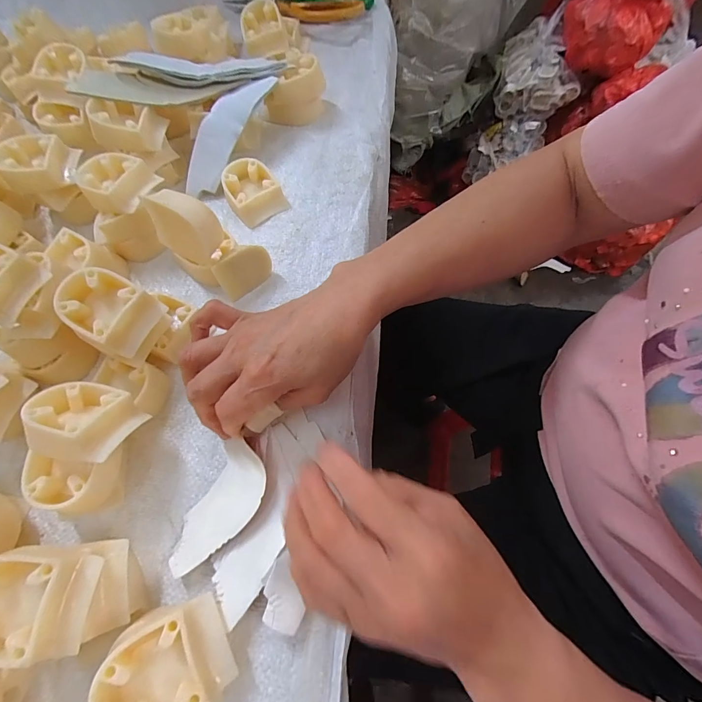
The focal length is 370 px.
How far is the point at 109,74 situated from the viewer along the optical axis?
1.083ft

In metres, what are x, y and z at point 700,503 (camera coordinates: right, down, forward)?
(0.162, 0.071, 0.176)

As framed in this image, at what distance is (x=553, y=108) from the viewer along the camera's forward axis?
998 millimetres

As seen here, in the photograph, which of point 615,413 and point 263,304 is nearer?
point 615,413

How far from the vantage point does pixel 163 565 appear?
0.233 meters

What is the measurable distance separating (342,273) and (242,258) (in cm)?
9.7

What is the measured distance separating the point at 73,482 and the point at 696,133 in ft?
1.295

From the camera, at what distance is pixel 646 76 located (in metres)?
0.908

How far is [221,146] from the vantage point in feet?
1.144

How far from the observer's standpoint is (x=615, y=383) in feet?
0.813

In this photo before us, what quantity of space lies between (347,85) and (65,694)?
1.833ft

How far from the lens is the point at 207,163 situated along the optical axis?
34.7cm

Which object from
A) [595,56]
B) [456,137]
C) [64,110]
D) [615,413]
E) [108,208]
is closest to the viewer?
[615,413]

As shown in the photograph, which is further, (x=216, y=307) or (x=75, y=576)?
(x=216, y=307)

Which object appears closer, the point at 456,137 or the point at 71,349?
the point at 71,349

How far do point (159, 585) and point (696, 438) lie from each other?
0.312 meters

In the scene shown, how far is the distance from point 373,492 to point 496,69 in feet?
4.249

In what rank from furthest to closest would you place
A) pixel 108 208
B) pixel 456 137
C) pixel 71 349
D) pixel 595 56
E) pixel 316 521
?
pixel 456 137
pixel 595 56
pixel 108 208
pixel 71 349
pixel 316 521

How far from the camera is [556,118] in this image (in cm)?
101.7

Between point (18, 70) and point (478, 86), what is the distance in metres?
1.081

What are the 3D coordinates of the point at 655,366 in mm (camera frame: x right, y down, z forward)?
(166, 9, 206)

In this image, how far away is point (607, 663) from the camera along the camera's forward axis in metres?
0.280

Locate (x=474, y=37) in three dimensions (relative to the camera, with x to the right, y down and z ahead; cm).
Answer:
(30.3, -77.6, 92.0)
